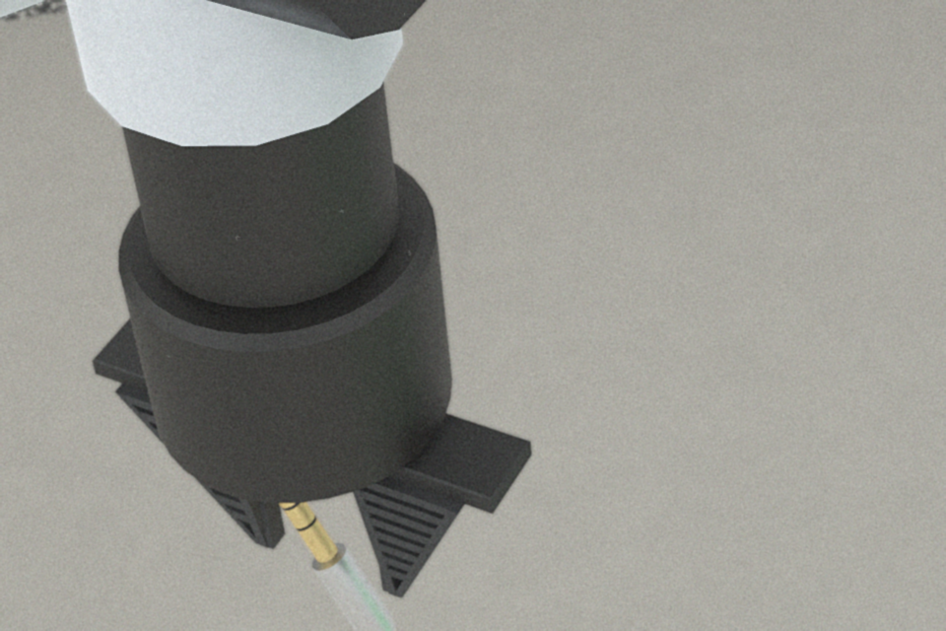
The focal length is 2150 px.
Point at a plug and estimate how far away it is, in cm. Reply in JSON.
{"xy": [340, 573], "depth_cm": 57.8}
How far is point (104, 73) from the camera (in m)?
0.439
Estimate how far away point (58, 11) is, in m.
2.669
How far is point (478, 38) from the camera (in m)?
2.611
